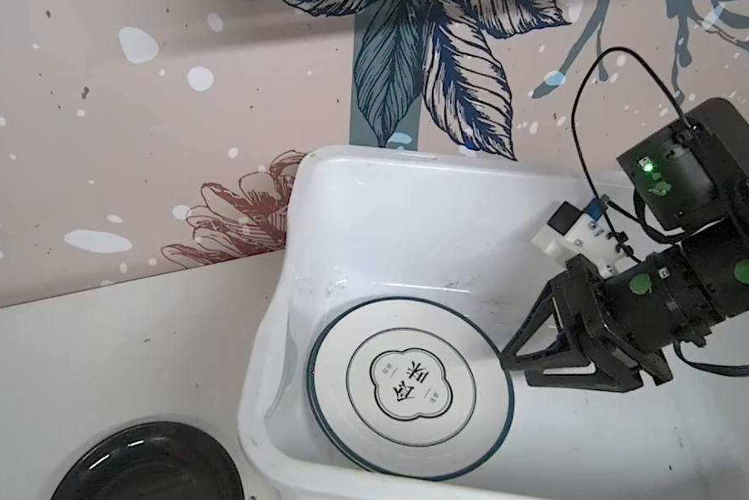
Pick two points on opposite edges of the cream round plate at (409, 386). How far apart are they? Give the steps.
Real span ≈ 18.0 cm
Edges: (309, 372), (512, 402)
Span in the image = sqrt((512 - 309)^2 + (402 - 372)^2) = 205 px
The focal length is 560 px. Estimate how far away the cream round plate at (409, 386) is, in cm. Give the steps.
Depth = focal length * real span / span in the image = 560 * 18.0 / 205 = 49.2 cm
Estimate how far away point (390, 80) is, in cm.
58.7
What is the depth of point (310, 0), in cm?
51.1
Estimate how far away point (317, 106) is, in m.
0.579
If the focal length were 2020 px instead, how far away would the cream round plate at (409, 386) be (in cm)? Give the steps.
Depth = focal length * real span / span in the image = 2020 * 18.0 / 205 = 177.4 cm
